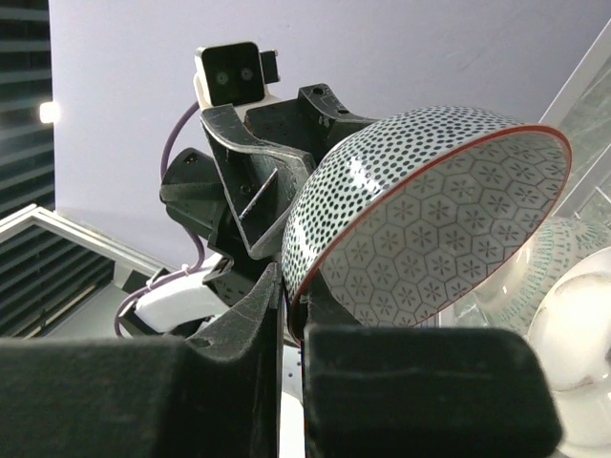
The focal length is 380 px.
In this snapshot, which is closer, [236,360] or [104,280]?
[236,360]

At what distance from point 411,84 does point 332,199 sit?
515 millimetres

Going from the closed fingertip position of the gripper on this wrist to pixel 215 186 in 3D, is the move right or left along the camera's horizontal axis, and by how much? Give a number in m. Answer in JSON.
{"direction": "left", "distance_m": 0.077}

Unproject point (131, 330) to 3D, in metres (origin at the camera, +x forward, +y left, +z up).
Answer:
(0.488, 0.237, -0.136)

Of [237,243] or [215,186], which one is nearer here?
[215,186]

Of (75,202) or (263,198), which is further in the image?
(75,202)

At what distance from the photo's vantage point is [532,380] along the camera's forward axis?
0.033 meters

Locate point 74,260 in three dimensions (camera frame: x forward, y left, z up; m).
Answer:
(3.461, 2.211, -0.313)

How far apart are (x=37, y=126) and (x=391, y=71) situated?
9.615 ft

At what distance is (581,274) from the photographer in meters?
0.193

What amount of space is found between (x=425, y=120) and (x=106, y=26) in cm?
74.1

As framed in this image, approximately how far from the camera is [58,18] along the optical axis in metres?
0.674

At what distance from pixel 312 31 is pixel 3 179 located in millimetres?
2897

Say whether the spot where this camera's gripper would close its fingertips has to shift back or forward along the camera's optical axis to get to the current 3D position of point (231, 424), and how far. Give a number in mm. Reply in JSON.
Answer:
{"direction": "back", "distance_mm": 97}

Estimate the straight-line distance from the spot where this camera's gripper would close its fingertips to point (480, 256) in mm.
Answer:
88

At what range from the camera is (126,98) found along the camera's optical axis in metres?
0.716

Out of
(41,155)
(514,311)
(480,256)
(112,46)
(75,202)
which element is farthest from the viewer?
(41,155)

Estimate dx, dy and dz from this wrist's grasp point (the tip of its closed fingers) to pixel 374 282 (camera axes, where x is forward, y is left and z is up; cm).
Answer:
(3.5, -3.4, -1.1)

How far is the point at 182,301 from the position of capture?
43.6cm

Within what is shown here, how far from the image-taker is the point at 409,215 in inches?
7.04

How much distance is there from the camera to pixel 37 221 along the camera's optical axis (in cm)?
92.8

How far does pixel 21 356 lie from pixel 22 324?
4083mm

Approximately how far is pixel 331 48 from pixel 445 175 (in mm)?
476

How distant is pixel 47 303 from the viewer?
3.348m

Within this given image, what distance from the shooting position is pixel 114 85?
0.709 metres

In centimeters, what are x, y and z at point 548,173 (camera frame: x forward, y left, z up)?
(14.4, -9.1, 2.1)

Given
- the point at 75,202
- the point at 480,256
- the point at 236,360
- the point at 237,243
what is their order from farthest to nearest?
the point at 75,202 > the point at 237,243 > the point at 480,256 > the point at 236,360
